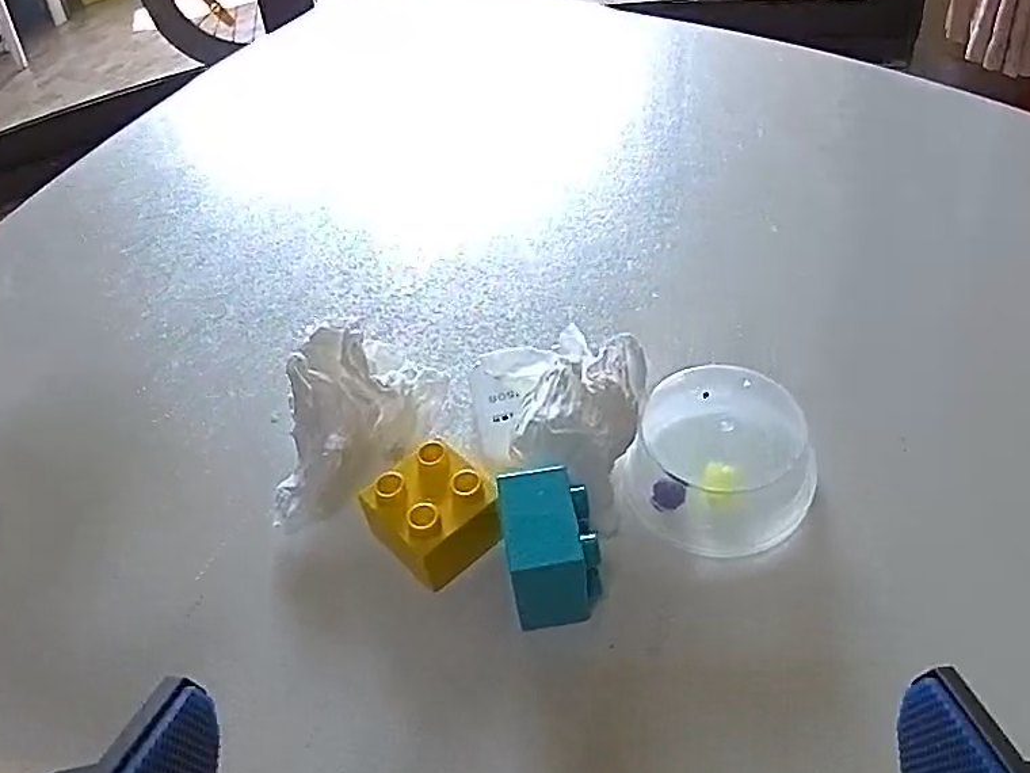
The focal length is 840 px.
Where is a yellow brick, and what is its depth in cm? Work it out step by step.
Location: (435, 511)
Endpoints: (398, 467), (475, 560)
Apparent size = √((475 − 398)² + (560 − 467)²) = 121 px
Actual size ≈ 3.5 cm
Depth = focal length × actual size ÷ apparent size = 840 × 3.5 ÷ 121 = 24.3 cm
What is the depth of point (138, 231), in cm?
38.2
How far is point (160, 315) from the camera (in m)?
0.333
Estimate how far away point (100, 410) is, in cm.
29.9
